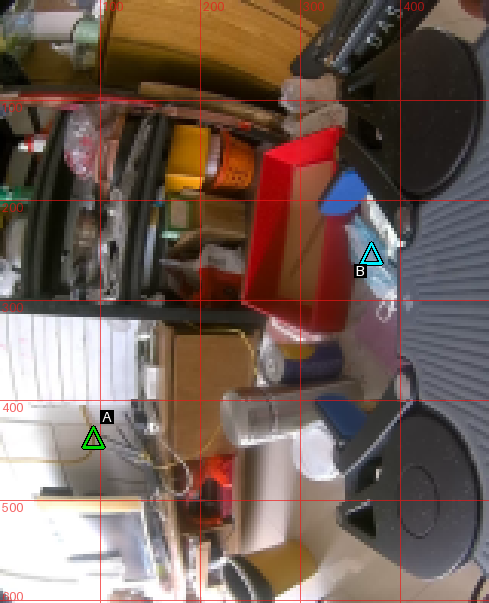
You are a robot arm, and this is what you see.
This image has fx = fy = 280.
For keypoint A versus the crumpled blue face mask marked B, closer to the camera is the crumpled blue face mask marked B.
